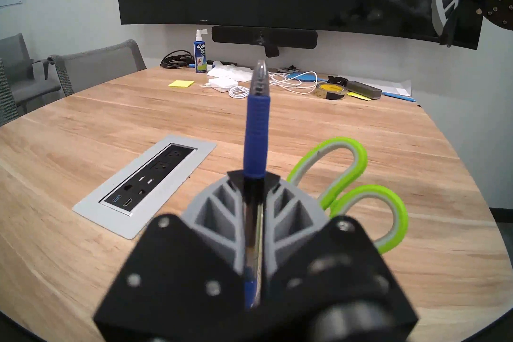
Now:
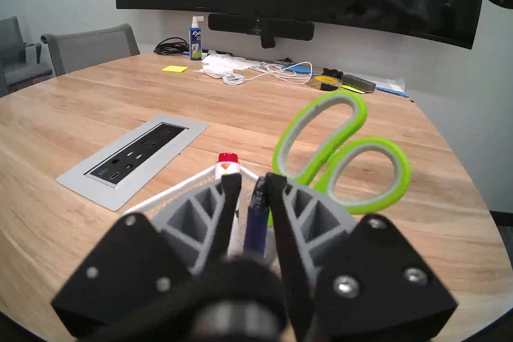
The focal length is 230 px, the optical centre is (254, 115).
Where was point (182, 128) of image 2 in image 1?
[191, 149]
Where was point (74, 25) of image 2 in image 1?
[80, 41]
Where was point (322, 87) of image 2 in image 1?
[328, 96]
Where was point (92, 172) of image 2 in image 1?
[106, 199]
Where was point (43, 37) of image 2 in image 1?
[49, 58]
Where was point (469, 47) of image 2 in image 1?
[474, 47]
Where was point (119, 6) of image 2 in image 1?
[123, 22]
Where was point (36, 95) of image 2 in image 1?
[46, 118]
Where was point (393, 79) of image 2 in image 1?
[399, 82]
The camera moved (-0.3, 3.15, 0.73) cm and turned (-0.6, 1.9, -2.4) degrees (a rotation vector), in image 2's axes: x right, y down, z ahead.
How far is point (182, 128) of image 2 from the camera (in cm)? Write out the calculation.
Same point in image 1: (191, 149)
Lens distortion: small
Corrected for the turn = (191, 149) rotated by (0.6, -1.9, 2.4) degrees = (181, 144)
Disparity in y = 144 − 128 = 16 px
Pixels from centre = 144 − 115 = 29 px
Depth = (focal length × move down − pixels from centre × move ahead) ÷ disparity = (230 × 3.15 − 29 × 0.73) ÷ 16 = (724.5 − 21.17) ÷ 16 = 703.33 ÷ 16 = 44.0 cm
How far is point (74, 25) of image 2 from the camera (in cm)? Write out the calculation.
Same point in image 1: (80, 41)
Lens distortion: too large to triangulate
Estimated depth ≈ 141.3 cm
